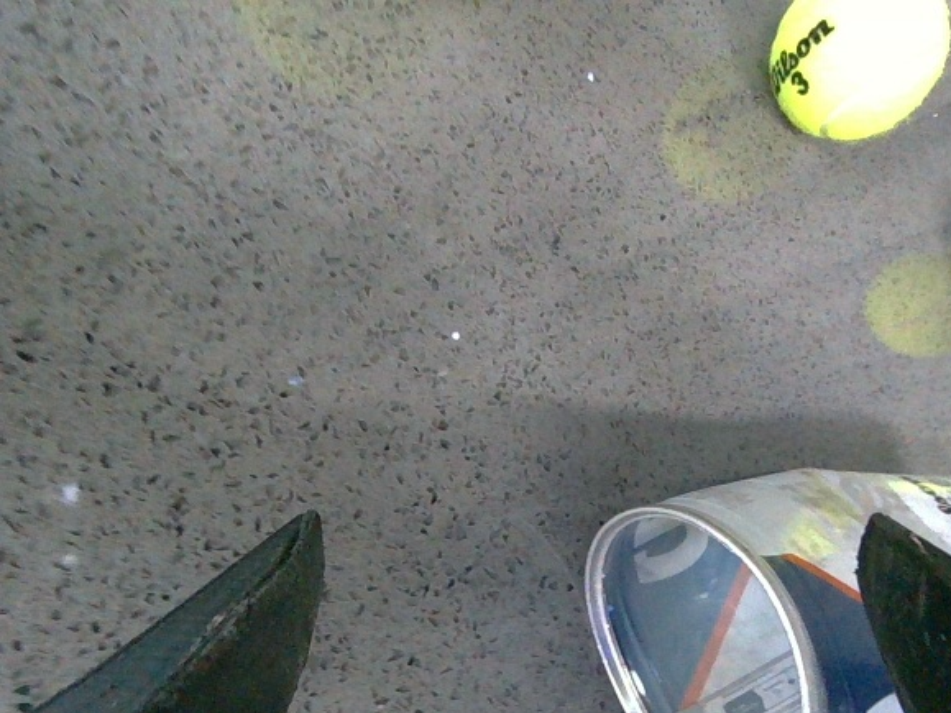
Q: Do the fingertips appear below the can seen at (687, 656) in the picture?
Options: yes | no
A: no
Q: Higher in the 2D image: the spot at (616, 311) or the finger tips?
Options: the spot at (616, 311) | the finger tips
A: the spot at (616, 311)
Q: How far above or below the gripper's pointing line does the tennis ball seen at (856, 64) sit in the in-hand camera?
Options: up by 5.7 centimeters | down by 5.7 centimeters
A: up by 5.7 centimeters
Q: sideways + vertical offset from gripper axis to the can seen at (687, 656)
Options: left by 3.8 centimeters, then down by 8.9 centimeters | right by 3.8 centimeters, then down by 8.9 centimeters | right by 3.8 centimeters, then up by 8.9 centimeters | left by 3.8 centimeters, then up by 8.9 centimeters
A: right by 3.8 centimeters, then down by 8.9 centimeters
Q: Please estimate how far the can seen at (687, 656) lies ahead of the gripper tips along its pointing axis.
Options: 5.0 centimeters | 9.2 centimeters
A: 5.0 centimeters
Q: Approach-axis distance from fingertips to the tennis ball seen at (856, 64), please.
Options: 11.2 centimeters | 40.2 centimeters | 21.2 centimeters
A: 21.2 centimeters
